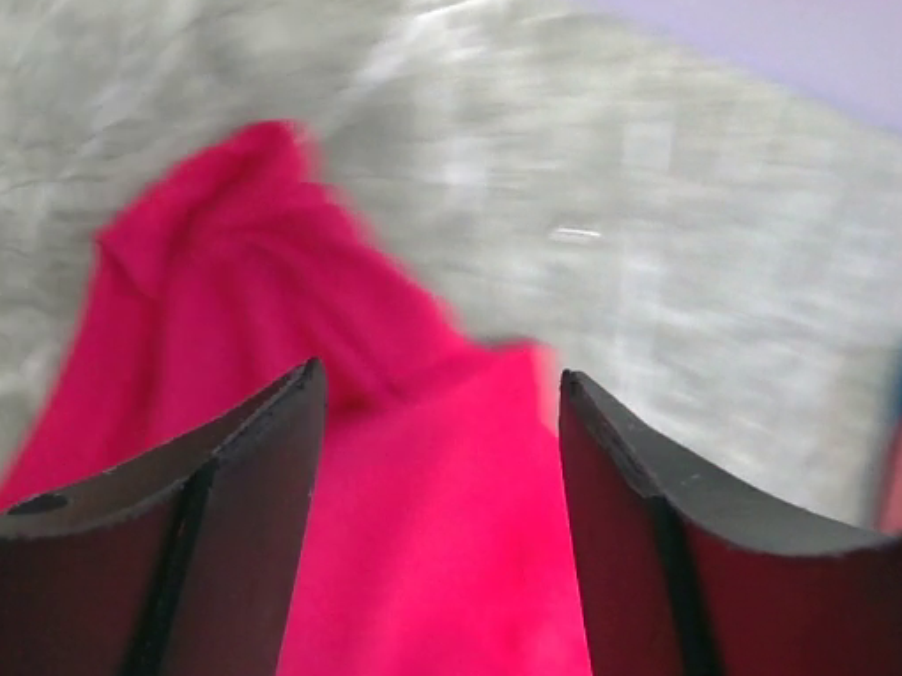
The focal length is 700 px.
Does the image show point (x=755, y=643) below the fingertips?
yes
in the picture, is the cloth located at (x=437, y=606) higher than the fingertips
no
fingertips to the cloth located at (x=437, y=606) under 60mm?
no
